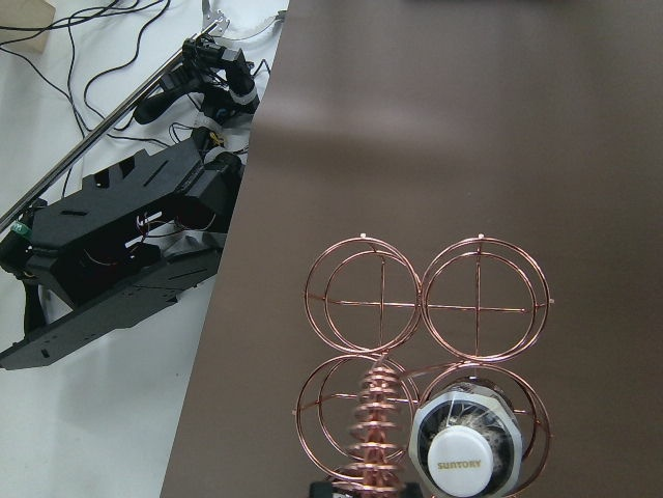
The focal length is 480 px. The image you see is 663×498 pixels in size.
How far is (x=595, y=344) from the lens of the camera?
47.5 centimetres

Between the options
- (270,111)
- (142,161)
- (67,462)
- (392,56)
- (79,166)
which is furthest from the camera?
(79,166)

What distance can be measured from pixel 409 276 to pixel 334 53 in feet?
0.973

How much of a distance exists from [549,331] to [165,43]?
76.0 cm

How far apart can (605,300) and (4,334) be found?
3.135ft

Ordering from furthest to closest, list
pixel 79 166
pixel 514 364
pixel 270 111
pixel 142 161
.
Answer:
pixel 79 166
pixel 142 161
pixel 270 111
pixel 514 364

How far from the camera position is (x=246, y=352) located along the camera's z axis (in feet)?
1.951

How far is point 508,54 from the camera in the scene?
21.13 inches

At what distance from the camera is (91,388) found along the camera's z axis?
787 mm

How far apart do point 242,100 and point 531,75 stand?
39.7 cm

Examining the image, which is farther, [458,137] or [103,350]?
[103,350]

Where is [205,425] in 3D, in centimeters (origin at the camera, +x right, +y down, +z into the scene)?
(-15.7, 21.7, 60.0)

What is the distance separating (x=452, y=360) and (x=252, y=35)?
57.6 cm

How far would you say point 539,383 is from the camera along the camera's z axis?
48.8 cm

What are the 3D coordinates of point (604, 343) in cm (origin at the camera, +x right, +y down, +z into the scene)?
(26.8, 9.0, 47.3)

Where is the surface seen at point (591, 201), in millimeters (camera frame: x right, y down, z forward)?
(264, -51, 491)

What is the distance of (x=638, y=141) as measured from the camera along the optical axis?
484mm

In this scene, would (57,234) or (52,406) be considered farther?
(52,406)

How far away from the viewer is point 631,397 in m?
0.460

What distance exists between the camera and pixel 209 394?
1.979 ft

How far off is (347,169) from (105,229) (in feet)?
1.020

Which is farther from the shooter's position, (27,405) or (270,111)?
(27,405)

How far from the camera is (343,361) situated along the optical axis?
54.9 centimetres
